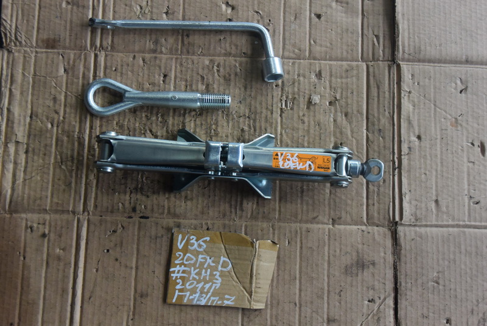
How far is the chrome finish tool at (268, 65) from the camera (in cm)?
95.8
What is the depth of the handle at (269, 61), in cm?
95.8
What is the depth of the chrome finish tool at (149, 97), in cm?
94.9
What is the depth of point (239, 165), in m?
0.88
